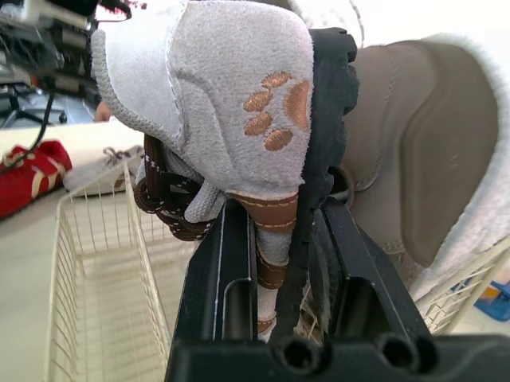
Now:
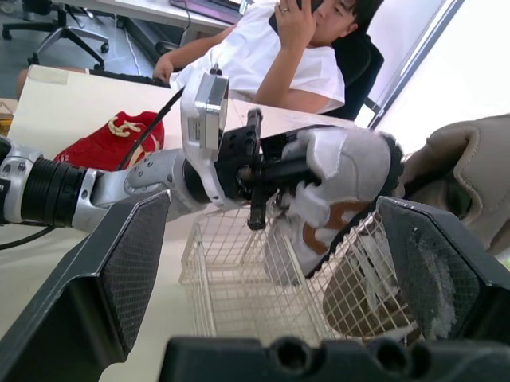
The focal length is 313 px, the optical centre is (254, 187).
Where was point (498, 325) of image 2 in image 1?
on the gripper
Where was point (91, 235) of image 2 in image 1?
on the gripper
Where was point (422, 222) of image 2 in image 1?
on the gripper
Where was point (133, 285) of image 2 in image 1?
on the gripper
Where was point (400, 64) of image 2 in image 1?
hidden
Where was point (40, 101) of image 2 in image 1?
out of view
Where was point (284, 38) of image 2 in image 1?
hidden
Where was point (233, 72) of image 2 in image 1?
hidden
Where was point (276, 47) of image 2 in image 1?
hidden
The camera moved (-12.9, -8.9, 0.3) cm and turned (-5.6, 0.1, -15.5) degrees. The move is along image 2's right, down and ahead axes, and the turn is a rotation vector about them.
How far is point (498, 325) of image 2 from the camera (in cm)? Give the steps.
In image 1: it moves with the camera, so can't triangulate
Depth ≈ 6.0 cm
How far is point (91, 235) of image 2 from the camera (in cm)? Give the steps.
In image 1: it moves with the camera, so can't triangulate
Depth ≈ 6.8 cm
